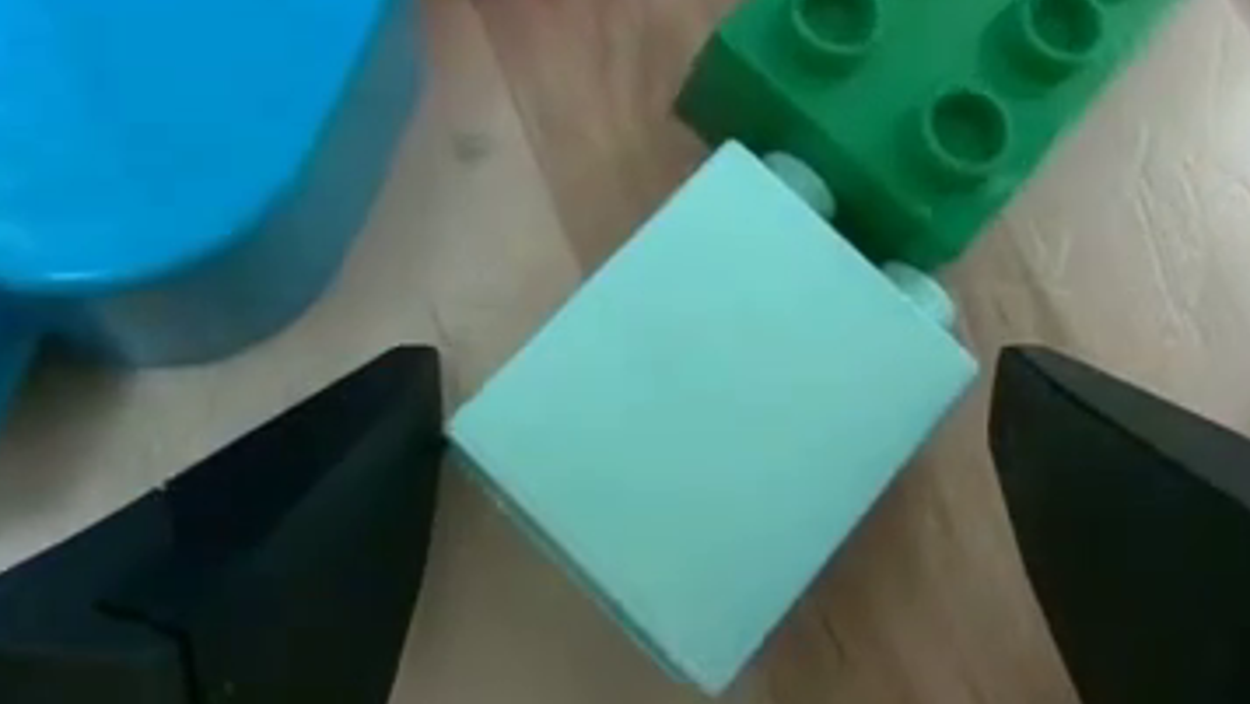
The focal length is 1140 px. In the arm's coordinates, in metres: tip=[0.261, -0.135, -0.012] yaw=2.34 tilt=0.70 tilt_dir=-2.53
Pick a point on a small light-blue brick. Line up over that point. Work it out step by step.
Small light-blue brick: pixel (688, 436)
Going straight down, the gripper lands at: (735, 400)
Offset right in the image ≈ -0.007 m
Offset up in the image ≈ -0.006 m
Image right, in the arm's axes = (cos(yaw), sin(yaw)) = (cos(2.34), sin(2.34)) = (-0.696, 0.718)
Image up, in the arm's axes = (-sin(yaw), cos(yaw)) = (-0.718, -0.696)
Move = offset right * image right + offset up * image up = -0.007 * (-0.696, 0.718) + (-0.006) * (-0.718, -0.696) = (0.009, -0.001) m
New position = tip + move = (0.261, -0.135) + (0.009, -0.001) = (0.270, -0.136) m
Length of the move = sqrt(0.009^2 + (-0.001)^2) = 0.009 m
Already lined up (within 0.02 m)? 0.009 < 0.02, so yes
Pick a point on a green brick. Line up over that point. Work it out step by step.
Green brick: pixel (915, 57)
Going straight down, the gripper lands at: (735, 400)
Offset right in the image ≈ 0.014 m
Offset up in the image ≈ 0.029 m
Image right, in the arm's axes = (cos(yaw), sin(yaw)) = (cos(2.34), sin(2.34)) = (-0.696, 0.718)
Image up, in the arm's axes = (-sin(yaw), cos(yaw)) = (-0.718, -0.696)
Move = offset right * image right + offset up * image up = 0.014 * (-0.696, 0.718) + 0.029 * (-0.718, -0.696) = (-0.031, -0.010) m
New position = tip + move = (0.261, -0.135) + (-0.031, -0.010) = (0.230, -0.145) m
Length of the move = sqrt((-0.031)^2 + (-0.010)^2) = 0.033 m
Already lined up (within 0.02 m)? 0.033 >= 0.02, so no
